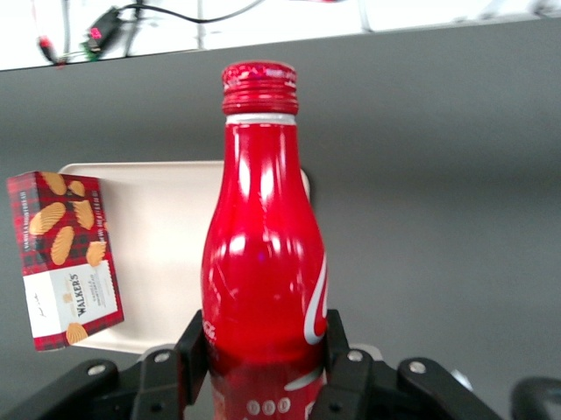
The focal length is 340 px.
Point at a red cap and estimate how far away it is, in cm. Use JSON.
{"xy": [258, 87], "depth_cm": 11.3}
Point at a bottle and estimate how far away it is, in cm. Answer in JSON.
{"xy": [264, 273], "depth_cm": 11.3}
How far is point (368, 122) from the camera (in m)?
0.43
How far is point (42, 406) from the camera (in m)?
0.08
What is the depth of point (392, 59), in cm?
42.7
